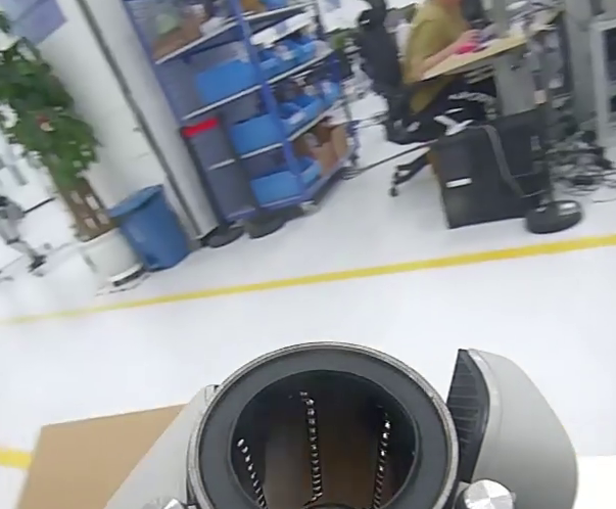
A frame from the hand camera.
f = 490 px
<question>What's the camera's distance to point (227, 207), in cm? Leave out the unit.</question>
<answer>411.4</answer>
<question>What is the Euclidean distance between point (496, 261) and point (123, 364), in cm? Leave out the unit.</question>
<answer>194.6</answer>
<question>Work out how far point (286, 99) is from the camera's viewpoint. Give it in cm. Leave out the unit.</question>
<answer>402.8</answer>
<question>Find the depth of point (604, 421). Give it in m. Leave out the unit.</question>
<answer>1.204</answer>
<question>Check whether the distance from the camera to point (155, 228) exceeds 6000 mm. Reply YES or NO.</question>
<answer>NO</answer>
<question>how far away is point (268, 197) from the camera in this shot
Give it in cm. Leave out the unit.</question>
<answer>400.6</answer>
